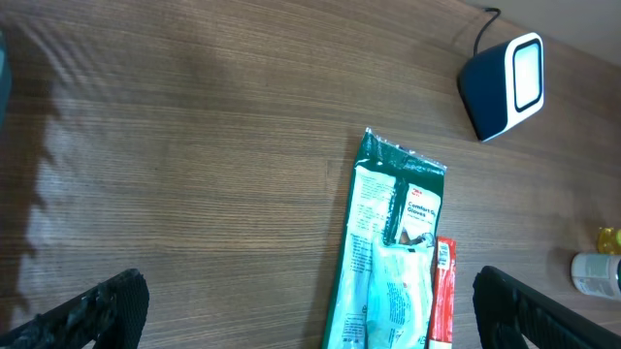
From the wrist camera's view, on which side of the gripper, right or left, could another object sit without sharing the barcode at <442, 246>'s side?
left

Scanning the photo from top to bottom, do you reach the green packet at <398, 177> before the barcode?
yes

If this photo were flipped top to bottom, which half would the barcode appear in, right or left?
right

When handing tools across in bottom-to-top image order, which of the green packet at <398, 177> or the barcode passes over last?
the green packet

